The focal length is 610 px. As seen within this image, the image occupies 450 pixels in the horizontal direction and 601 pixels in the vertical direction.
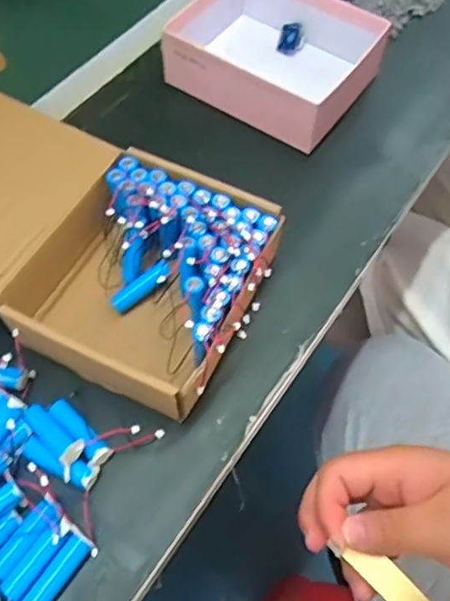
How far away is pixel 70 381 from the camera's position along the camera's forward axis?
0.43m

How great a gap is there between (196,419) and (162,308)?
0.281 ft

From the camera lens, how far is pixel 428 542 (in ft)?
1.05

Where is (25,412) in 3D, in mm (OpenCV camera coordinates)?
(-132, 74, 408)

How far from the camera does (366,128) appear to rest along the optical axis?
0.55 metres

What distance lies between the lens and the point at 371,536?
1.095 feet

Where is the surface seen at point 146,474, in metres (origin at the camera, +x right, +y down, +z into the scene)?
(-0.051, 0.114, 0.402)

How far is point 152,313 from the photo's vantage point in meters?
0.45

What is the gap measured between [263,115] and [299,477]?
548 millimetres

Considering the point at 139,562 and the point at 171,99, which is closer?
the point at 139,562

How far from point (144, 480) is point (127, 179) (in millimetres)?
217

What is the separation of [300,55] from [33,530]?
49.2 centimetres

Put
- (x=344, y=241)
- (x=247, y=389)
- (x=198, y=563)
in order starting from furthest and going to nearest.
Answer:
(x=198, y=563)
(x=344, y=241)
(x=247, y=389)

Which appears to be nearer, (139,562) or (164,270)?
(139,562)

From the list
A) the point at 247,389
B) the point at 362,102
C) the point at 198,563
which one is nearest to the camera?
the point at 247,389

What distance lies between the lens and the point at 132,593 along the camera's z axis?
367 millimetres

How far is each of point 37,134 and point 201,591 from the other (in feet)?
2.55

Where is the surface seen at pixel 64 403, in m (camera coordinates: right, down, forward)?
(-0.108, 0.069, 0.413)

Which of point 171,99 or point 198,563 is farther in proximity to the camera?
point 198,563

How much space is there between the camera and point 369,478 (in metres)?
0.35

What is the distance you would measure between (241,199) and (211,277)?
0.07 meters

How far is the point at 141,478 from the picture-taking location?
40.1 cm

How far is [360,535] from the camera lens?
33.5 cm
